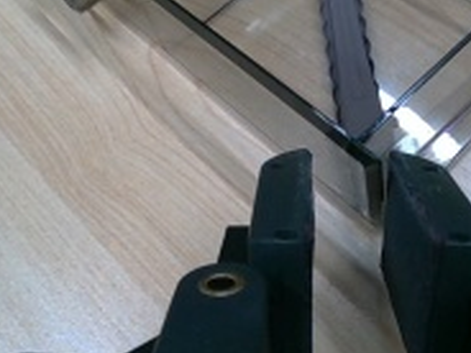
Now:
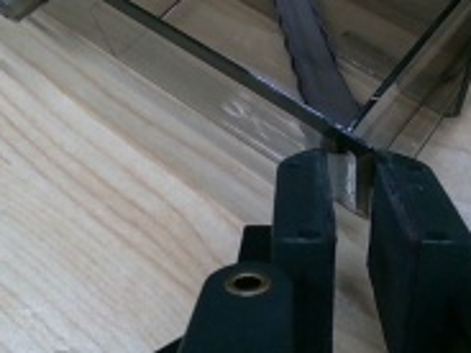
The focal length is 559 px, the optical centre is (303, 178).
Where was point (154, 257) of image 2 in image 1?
[407, 27]
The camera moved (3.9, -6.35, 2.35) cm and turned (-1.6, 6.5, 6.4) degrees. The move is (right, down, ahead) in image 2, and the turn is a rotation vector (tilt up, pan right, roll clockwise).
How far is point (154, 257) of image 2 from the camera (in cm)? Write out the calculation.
Match in image 1: (407, 27)
Lens distortion: small
With the camera's turn undone = (407, 27) rotated by (1.6, -6.5, -6.4) degrees = (325, 5)
Parallax in y = 5 - 257 = -252 px
Pixels from centre = 5 - 178 = -173 px
Depth = (focal length · move down - pixels from centre · move ahead) / parallax = (559 · (-6.35) - (-173) · 2.35) / (-252) = (-3549.65 - (-406.55)) / (-252) = -3143.1 / (-252) = 12.5 cm
